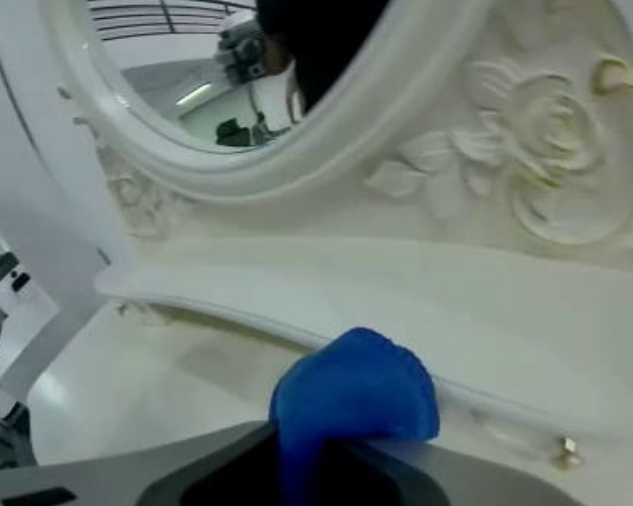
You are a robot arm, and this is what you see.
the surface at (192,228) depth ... 35 cm
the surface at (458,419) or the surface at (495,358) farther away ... The surface at (458,419)
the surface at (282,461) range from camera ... 8 cm
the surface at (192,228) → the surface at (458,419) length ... 39 cm
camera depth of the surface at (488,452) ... 13 cm
